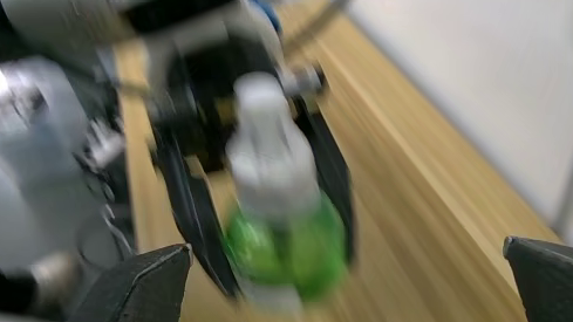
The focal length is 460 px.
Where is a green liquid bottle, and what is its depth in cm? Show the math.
Location: (284, 226)
Edges: (238, 127), (311, 304)
Span in the image = √((311 − 238)² + (304 − 127)²) = 191 px
Real span ≈ 6.9 cm
Distance = focal length × real span / span in the image = 460 × 6.9 / 191 = 16.6 cm
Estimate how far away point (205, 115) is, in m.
0.179
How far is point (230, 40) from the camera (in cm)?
18.9
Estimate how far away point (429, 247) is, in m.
0.366
